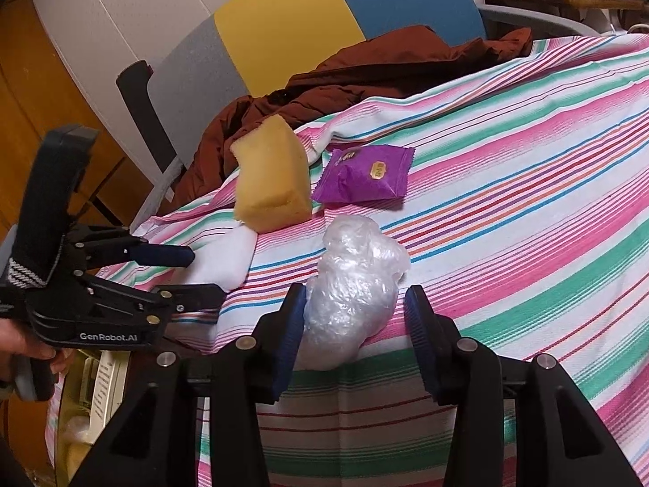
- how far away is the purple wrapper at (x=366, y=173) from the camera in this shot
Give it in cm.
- The depth is 16.8 cm.
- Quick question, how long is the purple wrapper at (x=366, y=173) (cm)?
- Roughly 6.0 cm.
